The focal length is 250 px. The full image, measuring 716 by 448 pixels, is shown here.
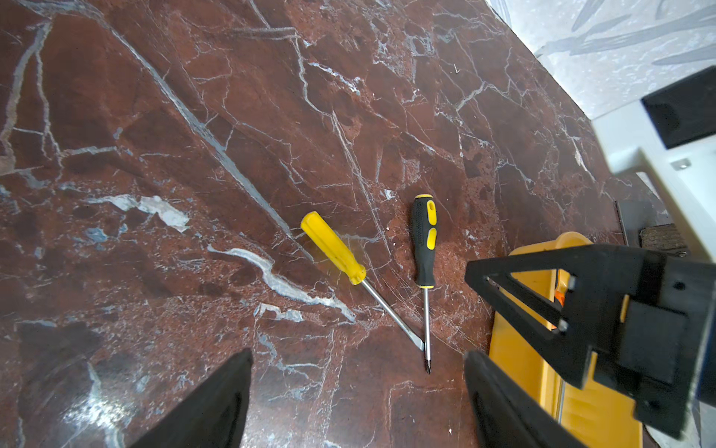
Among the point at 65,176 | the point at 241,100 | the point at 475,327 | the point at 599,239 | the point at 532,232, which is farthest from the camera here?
the point at 599,239

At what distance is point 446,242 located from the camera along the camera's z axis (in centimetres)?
27.3

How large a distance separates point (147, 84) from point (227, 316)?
165mm

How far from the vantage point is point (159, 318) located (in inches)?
6.34

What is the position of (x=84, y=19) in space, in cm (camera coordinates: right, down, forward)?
(-18.4, -12.9, 17.0)

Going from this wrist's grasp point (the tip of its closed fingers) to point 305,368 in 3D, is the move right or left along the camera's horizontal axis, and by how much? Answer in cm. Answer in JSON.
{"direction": "left", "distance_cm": 3.9}

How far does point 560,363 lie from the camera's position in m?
0.128

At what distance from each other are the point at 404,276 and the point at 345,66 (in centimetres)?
20.5

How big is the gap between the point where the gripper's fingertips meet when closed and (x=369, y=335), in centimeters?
13.1

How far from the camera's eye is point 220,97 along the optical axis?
199mm

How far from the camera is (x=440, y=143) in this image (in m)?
0.294

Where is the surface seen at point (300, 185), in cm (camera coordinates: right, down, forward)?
(-4.7, -3.0, 21.5)

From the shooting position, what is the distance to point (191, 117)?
0.617ft

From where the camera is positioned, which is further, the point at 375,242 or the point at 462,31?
the point at 462,31

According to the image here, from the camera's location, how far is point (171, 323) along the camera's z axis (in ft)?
0.536

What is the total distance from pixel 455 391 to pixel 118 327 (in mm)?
277

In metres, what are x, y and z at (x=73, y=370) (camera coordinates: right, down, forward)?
(-0.160, 0.078, 0.142)

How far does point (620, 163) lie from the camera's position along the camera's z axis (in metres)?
0.134

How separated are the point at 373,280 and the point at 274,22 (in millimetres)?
239

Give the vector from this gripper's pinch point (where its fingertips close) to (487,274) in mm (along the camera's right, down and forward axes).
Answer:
(89, -18, 75)

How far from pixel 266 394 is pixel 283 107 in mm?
213

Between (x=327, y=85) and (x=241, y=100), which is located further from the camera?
(x=327, y=85)

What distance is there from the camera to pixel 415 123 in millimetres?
282

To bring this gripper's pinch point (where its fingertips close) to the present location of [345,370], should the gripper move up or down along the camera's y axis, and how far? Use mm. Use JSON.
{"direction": "down", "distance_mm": 62}

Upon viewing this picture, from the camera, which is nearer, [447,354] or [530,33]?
[447,354]

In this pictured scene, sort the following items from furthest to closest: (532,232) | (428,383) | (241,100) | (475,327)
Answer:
(532,232) > (475,327) > (428,383) > (241,100)

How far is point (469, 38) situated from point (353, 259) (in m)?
0.344
